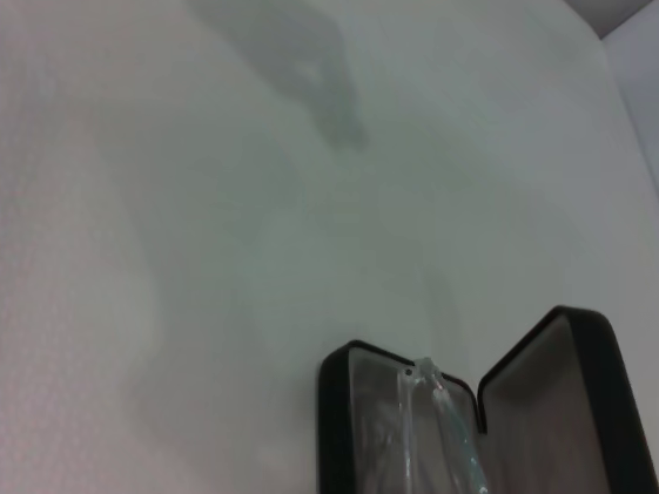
<question>depth from camera for the case located at (x=579, y=371)</question>
<answer>about 204 millimeters</answer>
<question>Compare the depth of point (x=428, y=265) and point (x=35, y=441). Which is farther?</question>
<answer>point (x=428, y=265)</answer>
<question>When you look at this photo, can you tell me which of the two, point (x=289, y=256) or point (x=12, y=183), is positioned farther away from the camera that took it?</question>
<answer>point (x=289, y=256)</answer>
<question>Is point (x=351, y=93) farther from the camera than point (x=216, y=454), or is it the other way around?</question>
<answer>point (x=351, y=93)</answer>
<question>I want to know how far point (x=511, y=224) is from the camera.</question>
<answer>about 379 millimeters</answer>
<question>Not the pixel distance, the real one: how far is the case located at (x=579, y=371) from point (x=35, y=441)?</question>
<answer>about 144 millimeters</answer>
